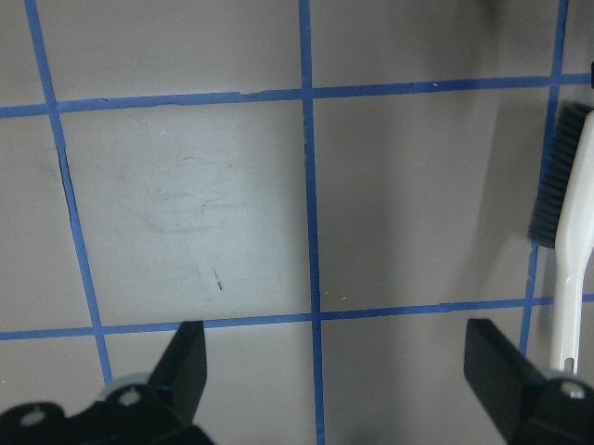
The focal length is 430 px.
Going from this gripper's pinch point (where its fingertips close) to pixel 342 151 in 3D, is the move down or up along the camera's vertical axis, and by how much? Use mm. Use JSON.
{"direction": "up", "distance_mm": 108}

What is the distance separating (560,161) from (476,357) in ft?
1.254

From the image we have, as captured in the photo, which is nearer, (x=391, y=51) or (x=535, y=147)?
(x=391, y=51)

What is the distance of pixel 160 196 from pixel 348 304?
230mm

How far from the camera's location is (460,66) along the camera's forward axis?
41.1cm

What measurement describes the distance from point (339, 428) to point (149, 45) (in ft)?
1.542

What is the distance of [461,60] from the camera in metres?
0.409

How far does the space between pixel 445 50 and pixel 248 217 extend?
0.248 m

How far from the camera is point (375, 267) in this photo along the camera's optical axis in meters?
0.468

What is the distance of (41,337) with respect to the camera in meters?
0.474

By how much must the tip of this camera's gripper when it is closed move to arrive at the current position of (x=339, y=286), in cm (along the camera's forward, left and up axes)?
(31.3, -2.6, -3.2)

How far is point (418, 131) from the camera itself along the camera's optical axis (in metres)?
0.427

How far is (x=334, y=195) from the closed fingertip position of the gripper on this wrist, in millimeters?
291

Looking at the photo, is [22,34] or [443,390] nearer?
[22,34]

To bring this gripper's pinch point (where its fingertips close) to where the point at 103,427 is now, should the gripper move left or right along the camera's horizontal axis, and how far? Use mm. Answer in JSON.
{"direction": "left", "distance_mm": 54}

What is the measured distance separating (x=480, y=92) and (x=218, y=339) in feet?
1.232

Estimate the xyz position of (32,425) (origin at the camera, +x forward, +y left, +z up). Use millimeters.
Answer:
(88, 56, -42)

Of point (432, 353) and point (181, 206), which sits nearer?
point (181, 206)

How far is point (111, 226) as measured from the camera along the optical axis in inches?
17.35

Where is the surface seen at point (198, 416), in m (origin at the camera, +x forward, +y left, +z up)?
(0.513, 0.126, -0.232)

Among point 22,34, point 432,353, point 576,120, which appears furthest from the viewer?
point 432,353

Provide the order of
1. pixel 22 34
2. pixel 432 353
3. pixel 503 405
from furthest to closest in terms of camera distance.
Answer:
pixel 432 353 > pixel 22 34 > pixel 503 405

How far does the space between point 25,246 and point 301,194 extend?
0.287 m

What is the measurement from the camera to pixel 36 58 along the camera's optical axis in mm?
392

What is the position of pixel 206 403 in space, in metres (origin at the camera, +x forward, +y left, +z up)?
(0.508, 0.115, -0.214)

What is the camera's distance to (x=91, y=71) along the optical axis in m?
0.397

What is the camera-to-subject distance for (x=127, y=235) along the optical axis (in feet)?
1.457
